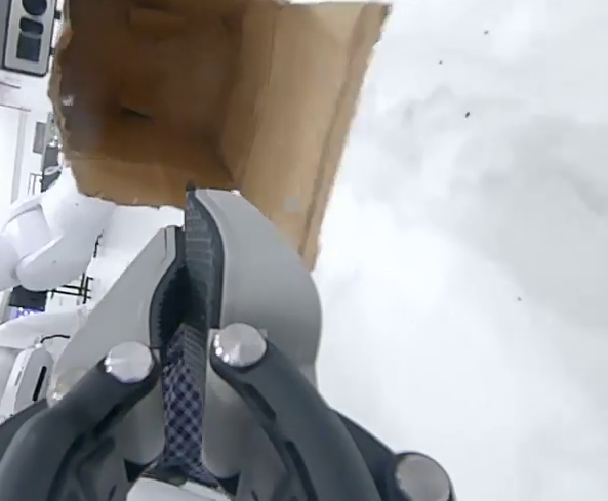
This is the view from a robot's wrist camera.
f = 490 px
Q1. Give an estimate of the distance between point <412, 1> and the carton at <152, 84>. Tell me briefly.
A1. Best guess: 10.5 in.

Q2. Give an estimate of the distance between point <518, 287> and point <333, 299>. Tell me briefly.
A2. Best guess: 7.3 in.

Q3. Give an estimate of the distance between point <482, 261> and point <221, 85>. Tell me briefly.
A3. Best guess: 7.5 in.

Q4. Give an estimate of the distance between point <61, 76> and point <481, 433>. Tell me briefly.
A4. Best guess: 11.4 in.

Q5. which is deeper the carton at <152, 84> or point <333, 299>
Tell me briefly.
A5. point <333, 299>

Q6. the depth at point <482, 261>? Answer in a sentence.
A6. It's 12.4 in away.

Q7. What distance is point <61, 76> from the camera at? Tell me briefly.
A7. 7.1 in or so.

